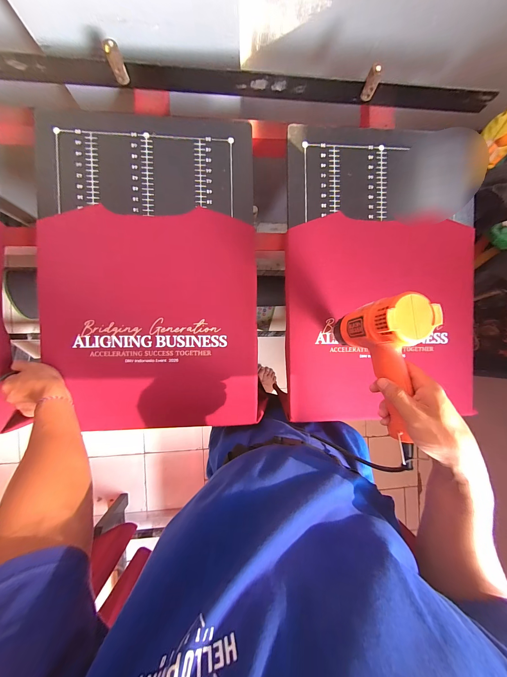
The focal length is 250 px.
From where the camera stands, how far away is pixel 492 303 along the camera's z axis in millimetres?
1060

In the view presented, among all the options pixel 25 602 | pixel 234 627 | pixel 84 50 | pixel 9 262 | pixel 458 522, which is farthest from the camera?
pixel 9 262

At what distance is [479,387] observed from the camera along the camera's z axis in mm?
1243

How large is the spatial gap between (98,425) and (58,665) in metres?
0.356

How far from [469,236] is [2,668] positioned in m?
0.850

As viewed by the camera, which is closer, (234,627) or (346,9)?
(234,627)

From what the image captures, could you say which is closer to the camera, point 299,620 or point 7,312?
point 299,620

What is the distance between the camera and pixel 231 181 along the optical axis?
514mm

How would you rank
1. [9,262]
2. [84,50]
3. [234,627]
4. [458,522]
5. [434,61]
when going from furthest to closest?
[9,262] → [434,61] → [84,50] → [458,522] → [234,627]

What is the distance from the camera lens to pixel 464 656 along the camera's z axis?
0.170 m

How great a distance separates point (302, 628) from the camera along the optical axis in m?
0.177

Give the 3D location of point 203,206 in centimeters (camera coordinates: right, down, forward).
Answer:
(-9.8, -25.8, 51.0)

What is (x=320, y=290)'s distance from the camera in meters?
0.521

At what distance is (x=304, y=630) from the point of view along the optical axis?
17.5 cm

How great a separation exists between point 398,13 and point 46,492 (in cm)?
100.2

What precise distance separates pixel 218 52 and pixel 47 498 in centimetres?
77.8

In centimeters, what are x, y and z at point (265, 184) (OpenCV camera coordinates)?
(5.3, -64.1, 107.8)

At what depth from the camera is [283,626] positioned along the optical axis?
0.178m

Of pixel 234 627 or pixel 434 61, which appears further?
pixel 434 61

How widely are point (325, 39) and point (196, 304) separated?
646mm

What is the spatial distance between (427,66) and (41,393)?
3.536 ft

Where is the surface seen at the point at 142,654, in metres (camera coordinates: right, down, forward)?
(-0.075, 0.215, 0.170)

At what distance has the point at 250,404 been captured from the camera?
1.665 ft
